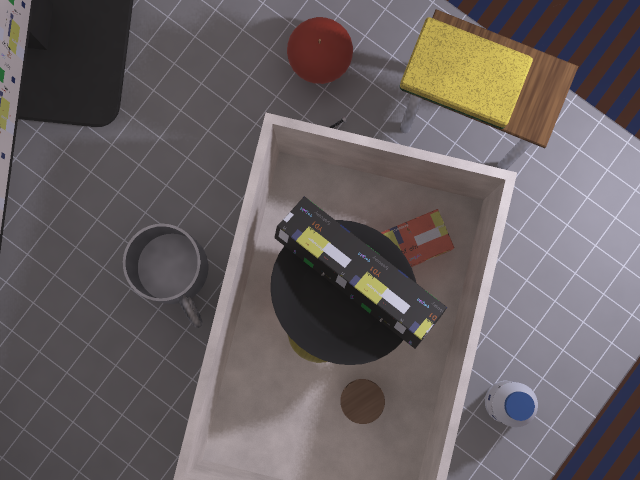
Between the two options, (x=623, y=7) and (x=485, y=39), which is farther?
(x=623, y=7)

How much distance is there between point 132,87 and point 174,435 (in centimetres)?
40.3

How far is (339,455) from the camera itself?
1.295 meters

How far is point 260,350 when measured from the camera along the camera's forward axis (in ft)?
4.287

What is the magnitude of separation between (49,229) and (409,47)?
0.466m

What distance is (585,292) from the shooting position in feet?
4.309

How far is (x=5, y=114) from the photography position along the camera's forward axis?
1.165 m

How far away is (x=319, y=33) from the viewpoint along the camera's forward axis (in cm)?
127.4

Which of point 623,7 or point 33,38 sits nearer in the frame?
point 33,38

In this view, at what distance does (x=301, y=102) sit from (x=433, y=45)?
271 mm

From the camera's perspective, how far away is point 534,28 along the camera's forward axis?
7.315 feet

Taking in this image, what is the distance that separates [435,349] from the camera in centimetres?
130.5

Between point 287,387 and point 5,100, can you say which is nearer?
point 5,100

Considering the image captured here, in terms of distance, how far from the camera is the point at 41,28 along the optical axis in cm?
129.9

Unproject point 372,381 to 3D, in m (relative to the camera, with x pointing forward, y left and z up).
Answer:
(1.298, -0.059, -0.160)

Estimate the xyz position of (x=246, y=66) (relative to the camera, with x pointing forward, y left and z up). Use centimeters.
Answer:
(134.0, 8.5, 20.2)

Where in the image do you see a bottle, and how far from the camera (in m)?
(511,403), 1.204 m

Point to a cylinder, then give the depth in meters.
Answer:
(362, 401), 1.281 meters

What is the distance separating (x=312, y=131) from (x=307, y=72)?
0.148 meters
